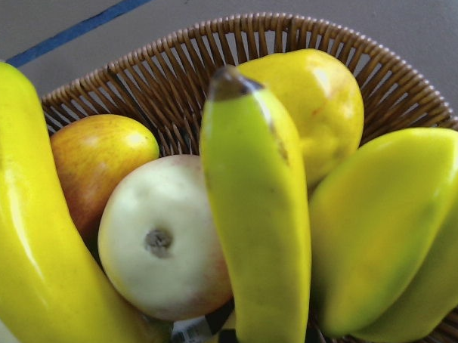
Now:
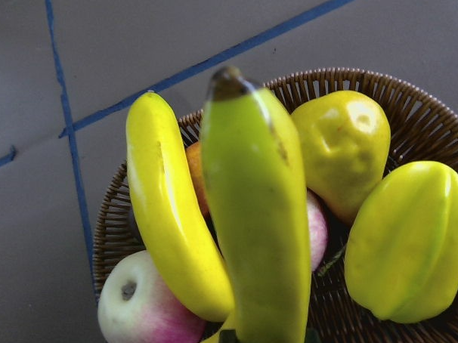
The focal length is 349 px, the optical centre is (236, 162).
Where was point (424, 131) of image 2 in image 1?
[373, 96]
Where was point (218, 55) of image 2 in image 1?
[115, 7]
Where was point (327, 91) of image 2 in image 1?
[247, 46]
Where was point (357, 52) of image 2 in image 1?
out of view
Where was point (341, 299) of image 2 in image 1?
hidden
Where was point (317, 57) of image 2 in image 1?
[241, 7]
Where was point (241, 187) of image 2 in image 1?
moved
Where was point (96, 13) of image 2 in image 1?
out of view
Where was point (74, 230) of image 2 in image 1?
out of view
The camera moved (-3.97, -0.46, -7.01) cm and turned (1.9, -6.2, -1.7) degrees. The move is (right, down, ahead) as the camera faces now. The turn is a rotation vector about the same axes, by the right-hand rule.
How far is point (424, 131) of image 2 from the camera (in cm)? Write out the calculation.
In image 1: (373, 96)
Lens distortion: small
With the camera's turn undone = (373, 96) rotated by (-1.9, 6.2, 1.7) degrees = (420, 110)
Disparity in y = 110 - 131 = -21 px
Pixels from centre = 110 - 162 = -52 px
Depth = (focal length * move down - pixels from centre * move ahead) / disparity = (349 * (-0.46) - (-52) * (-7.01)) / (-21) = (-160.54 - 364.52) / (-21) = -525.06 / (-21) = 25.0 cm
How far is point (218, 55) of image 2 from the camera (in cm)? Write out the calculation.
In image 1: (115, 7)
Lens distortion: small
With the camera's turn undone = (115, 7) rotated by (-1.9, 6.2, 1.7) degrees = (162, 22)
Disparity in x = 162 - 218 = -56 px
Pixels from centre = 162 - 236 = -74 px
Depth = (focal length * move right - pixels from centre * move ahead) / disparity = (349 * (-3.97) - (-74) * (-7.01)) / (-56) = (-1385.53 - 518.74) / (-56) = -1904.27 / (-56) = 34.0 cm
